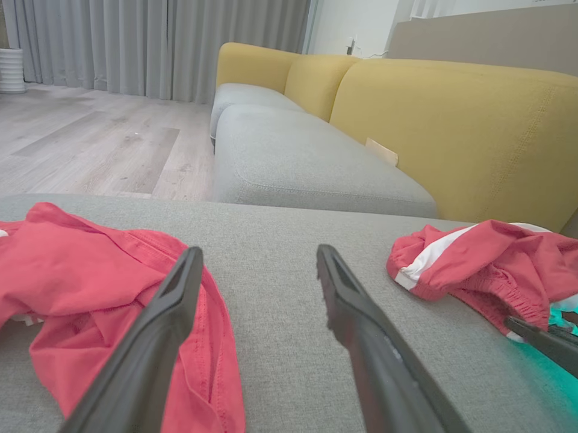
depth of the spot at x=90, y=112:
221 centimeters
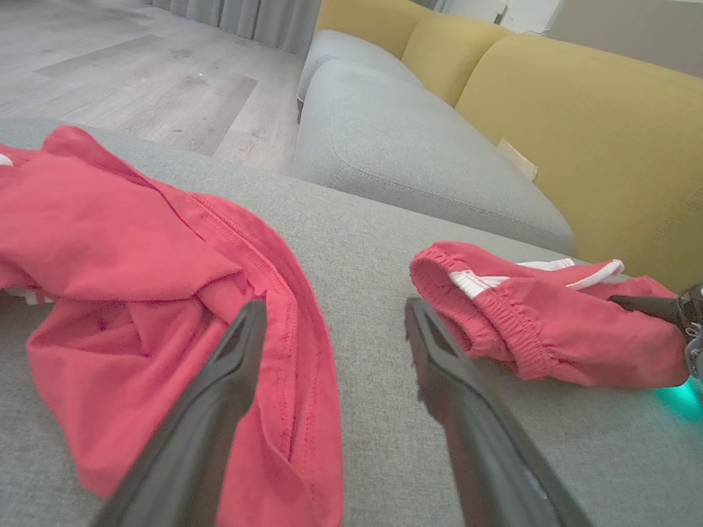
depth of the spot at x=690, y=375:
28 centimeters
